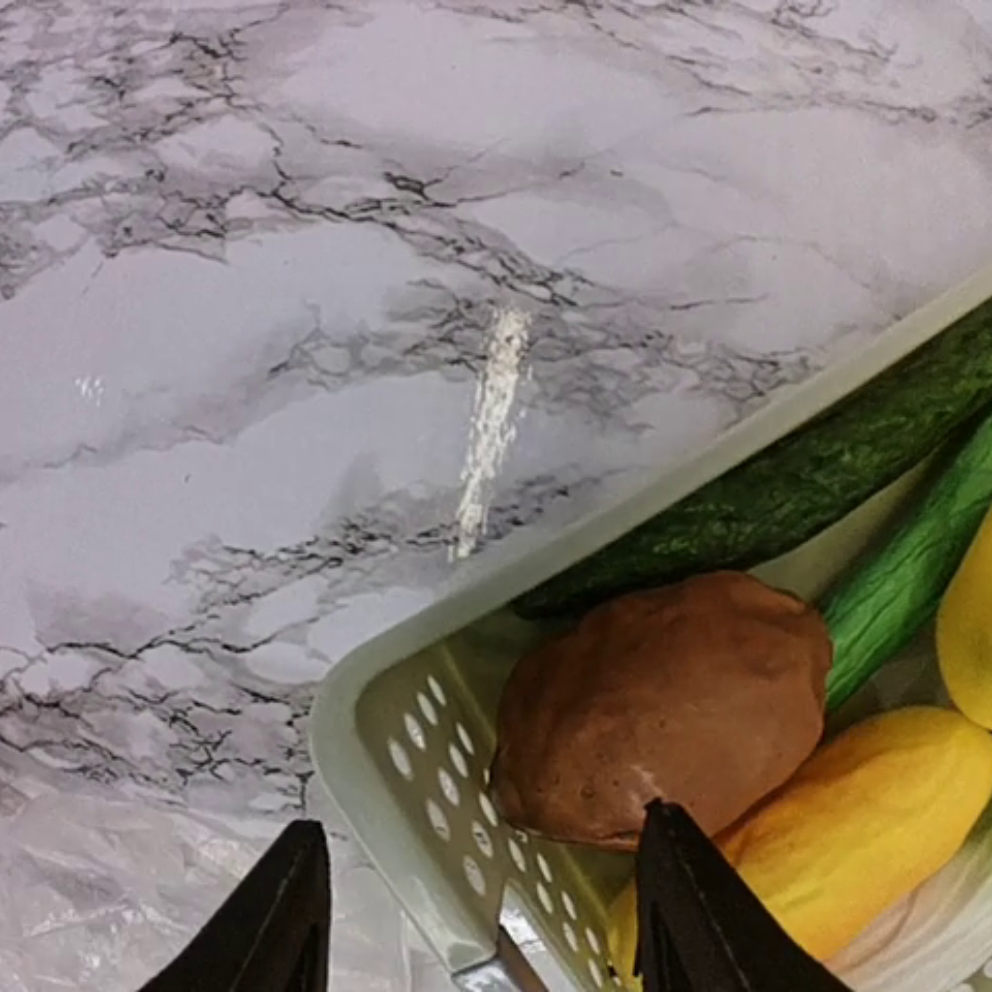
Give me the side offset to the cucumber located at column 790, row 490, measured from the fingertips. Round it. Right: 8 cm.
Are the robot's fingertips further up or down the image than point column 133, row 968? Up.
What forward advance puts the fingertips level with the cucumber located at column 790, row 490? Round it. 9 cm.
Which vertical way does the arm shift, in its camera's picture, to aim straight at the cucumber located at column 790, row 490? Up.
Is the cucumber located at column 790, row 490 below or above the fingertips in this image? Above.
